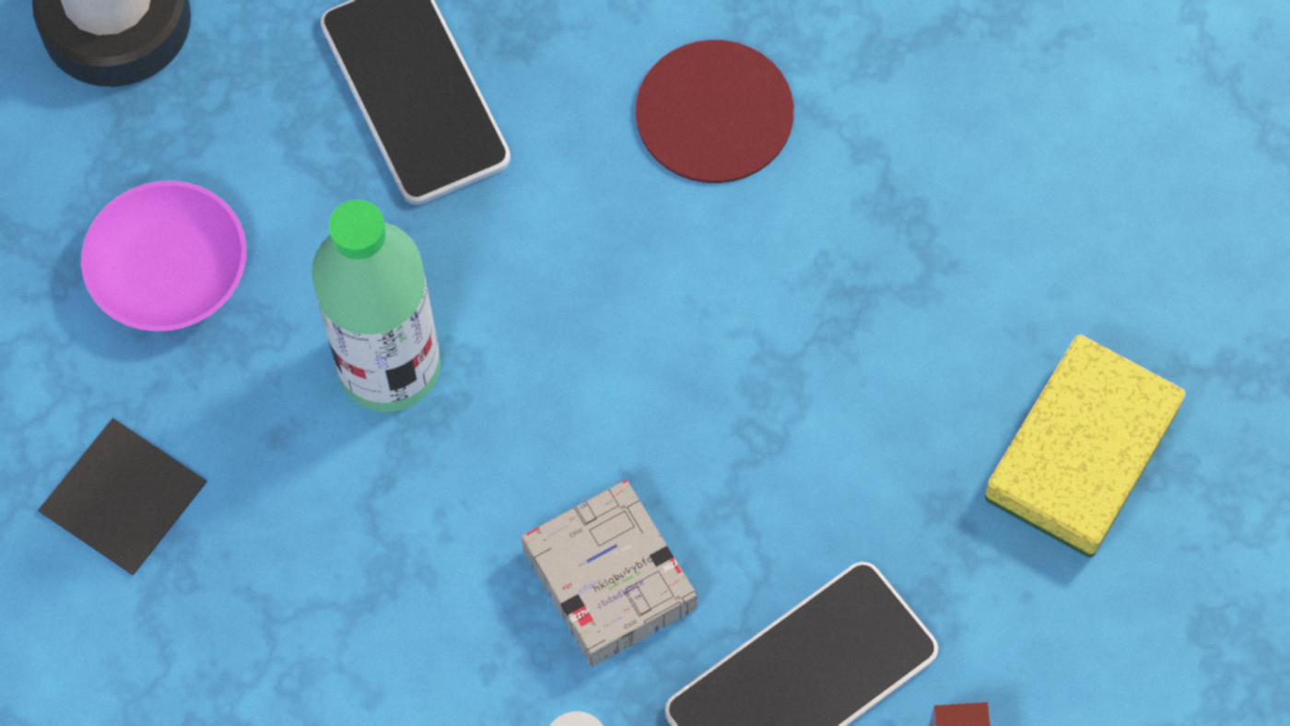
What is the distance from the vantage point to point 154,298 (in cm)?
185.8

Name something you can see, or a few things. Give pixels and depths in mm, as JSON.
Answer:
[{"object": "phone", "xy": [815, 661], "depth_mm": 1759}, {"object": "sponge", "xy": [1084, 446], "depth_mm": 1787}]

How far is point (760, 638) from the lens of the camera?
176.5 centimetres

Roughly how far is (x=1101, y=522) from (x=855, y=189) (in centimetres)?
26.7

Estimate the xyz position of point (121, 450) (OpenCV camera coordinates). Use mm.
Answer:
(-312, 52, 1821)

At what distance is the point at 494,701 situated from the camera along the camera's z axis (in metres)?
1.761

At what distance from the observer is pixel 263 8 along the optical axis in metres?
1.939

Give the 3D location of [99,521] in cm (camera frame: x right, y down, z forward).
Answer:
(-32.1, 9.3, 180.4)

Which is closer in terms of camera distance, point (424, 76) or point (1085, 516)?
point (1085, 516)

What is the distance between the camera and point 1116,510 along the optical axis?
5.817ft

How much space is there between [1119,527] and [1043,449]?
66mm

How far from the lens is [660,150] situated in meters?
1.892

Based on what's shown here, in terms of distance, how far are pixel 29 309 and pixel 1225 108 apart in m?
0.746

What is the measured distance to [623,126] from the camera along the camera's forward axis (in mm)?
1903

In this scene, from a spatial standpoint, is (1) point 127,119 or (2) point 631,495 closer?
(2) point 631,495

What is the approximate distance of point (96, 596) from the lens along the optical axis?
1.789 m

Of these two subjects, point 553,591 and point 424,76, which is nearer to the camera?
point 553,591

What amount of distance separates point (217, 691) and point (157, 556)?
0.091m
